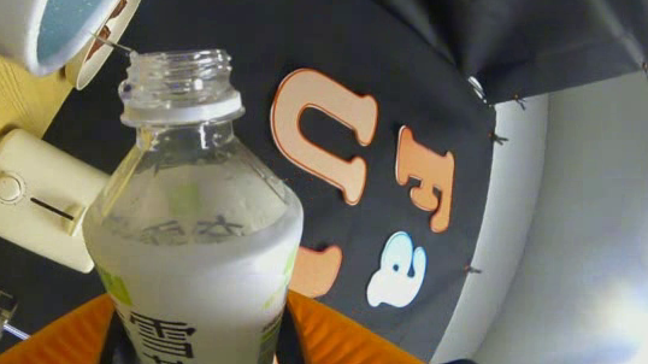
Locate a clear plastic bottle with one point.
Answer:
(198, 244)

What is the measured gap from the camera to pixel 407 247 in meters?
1.099

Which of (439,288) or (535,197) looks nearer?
(439,288)

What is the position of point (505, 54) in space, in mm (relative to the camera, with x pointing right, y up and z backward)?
(741, 508, -1351)

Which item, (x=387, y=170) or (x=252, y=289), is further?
(x=387, y=170)

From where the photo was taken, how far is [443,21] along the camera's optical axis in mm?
1201

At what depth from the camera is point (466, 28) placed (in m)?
1.224

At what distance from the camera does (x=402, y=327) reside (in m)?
1.084

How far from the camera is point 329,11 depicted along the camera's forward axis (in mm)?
997

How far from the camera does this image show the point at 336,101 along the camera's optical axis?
96.6cm

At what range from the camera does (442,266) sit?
1.246m

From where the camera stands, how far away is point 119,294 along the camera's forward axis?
0.090 m

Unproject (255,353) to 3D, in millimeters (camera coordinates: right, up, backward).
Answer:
(-17, -63, -114)

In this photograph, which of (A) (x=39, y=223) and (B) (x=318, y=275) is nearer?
(A) (x=39, y=223)

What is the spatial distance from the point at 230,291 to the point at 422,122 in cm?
120.5

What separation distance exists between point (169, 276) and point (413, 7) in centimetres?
129.9

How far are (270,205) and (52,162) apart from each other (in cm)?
33.0

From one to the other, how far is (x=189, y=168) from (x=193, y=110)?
0.055 ft
